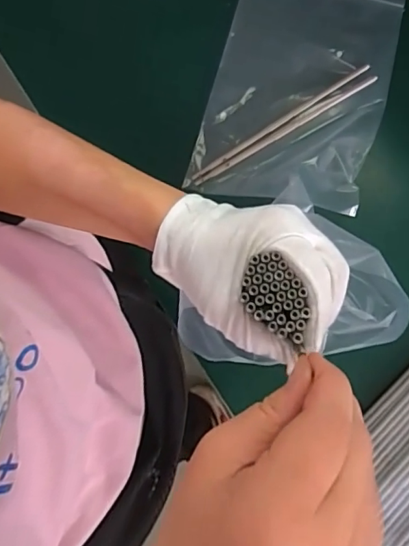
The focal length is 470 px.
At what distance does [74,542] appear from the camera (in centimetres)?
41.3

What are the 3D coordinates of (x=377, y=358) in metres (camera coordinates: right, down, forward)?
(0.188, 0.081, 0.515)

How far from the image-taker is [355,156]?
0.475 meters

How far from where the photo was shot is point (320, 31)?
49.4 cm

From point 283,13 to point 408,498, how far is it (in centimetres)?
52.1

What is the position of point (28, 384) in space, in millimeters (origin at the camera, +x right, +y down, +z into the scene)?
(-94, 53, 324)

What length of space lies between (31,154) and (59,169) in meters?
0.020

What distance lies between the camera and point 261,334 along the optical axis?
0.918ft

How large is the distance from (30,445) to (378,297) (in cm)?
22.9

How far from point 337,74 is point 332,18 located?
2.96 inches

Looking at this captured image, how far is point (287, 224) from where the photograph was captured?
0.269 m

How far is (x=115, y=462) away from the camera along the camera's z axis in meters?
0.416

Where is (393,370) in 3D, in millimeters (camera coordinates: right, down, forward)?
(200, 91, 501)

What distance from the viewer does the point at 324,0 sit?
1.591 feet

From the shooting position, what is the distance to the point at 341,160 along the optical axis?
47.5 cm

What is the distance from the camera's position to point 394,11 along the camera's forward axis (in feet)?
1.532
